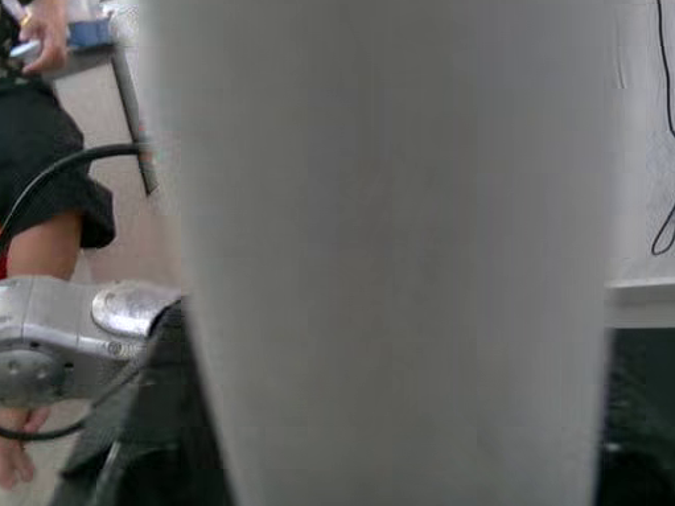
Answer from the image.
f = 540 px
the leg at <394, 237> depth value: 5 centimetres
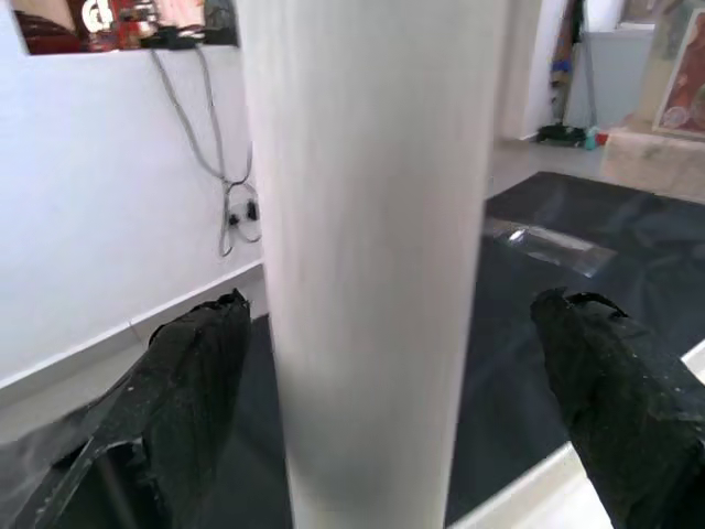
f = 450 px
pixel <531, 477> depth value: 20 centimetres
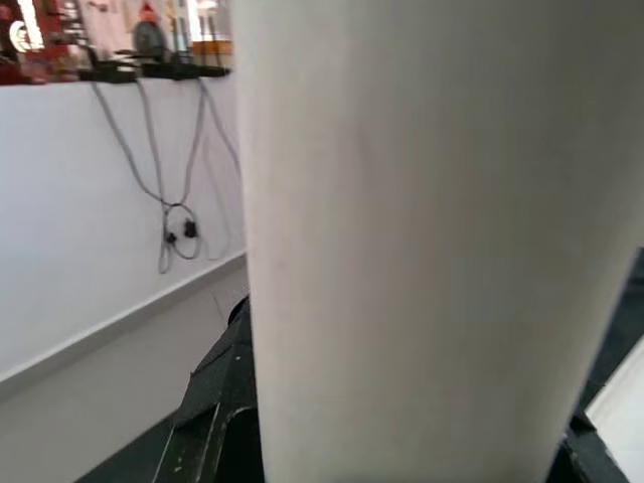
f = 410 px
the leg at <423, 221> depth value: 5 centimetres
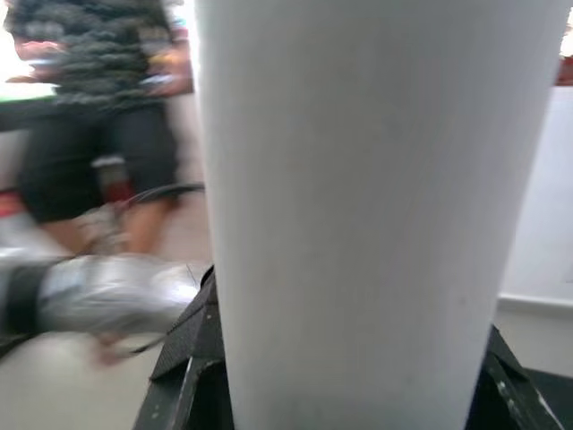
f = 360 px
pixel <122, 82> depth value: 98 centimetres
